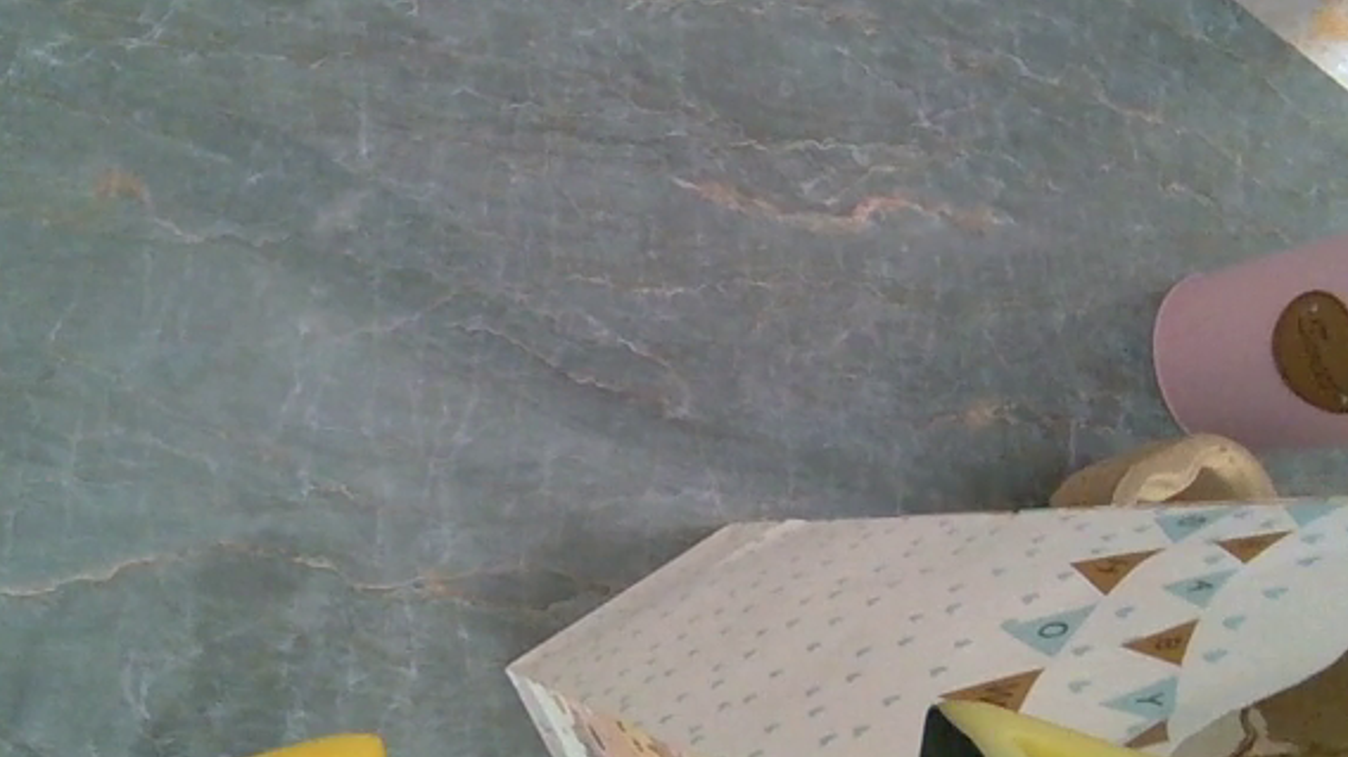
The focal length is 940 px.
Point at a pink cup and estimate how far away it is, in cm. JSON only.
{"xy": [1282, 347], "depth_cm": 43.8}
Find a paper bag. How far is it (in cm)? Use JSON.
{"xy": [729, 715], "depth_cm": 20.7}
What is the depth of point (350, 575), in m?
0.336
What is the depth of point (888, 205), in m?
0.452
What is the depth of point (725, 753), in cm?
19.0
